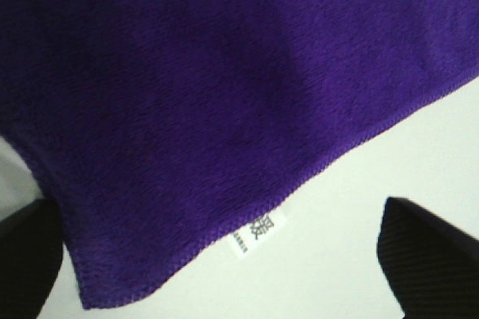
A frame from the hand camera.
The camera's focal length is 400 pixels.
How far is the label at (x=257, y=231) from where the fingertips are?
3.8 centimeters
